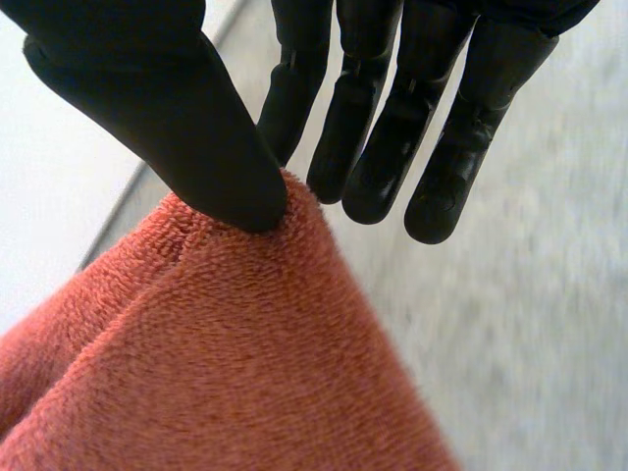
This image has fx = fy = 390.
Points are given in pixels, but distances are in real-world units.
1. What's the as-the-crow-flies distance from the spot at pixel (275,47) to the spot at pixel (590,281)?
Around 72.1 centimetres.
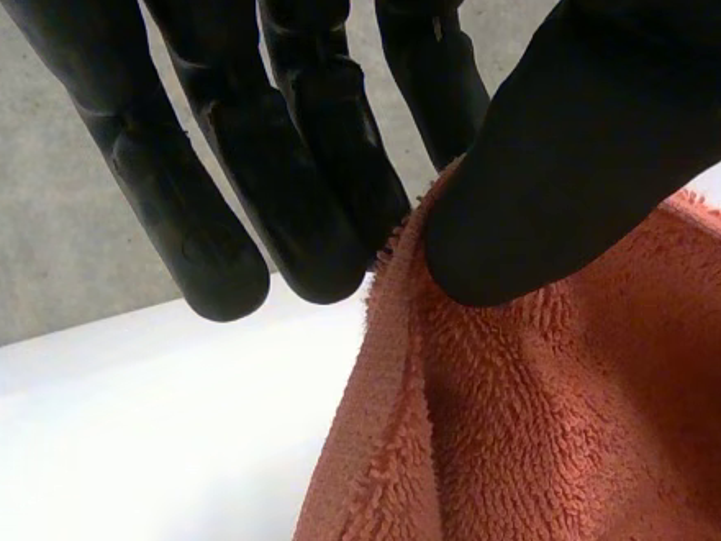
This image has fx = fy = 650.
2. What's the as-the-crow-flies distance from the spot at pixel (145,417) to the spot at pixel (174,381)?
Around 4.8 centimetres.
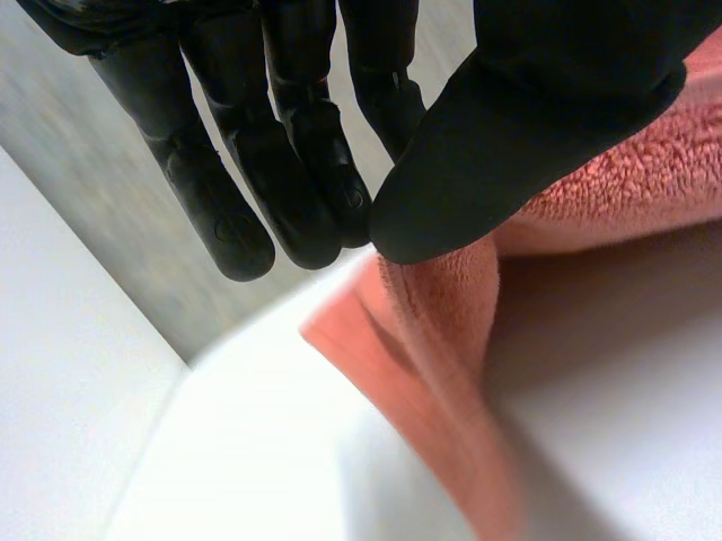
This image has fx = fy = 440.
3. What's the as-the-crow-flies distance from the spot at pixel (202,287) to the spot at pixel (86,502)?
Around 33.8 centimetres.
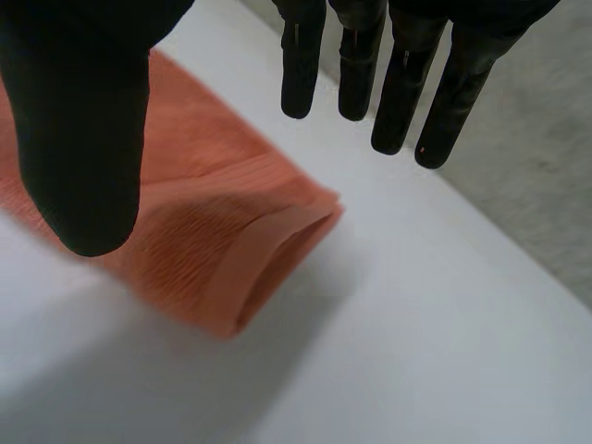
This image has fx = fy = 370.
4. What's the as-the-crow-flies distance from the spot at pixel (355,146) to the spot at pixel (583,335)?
Around 36.9 centimetres.
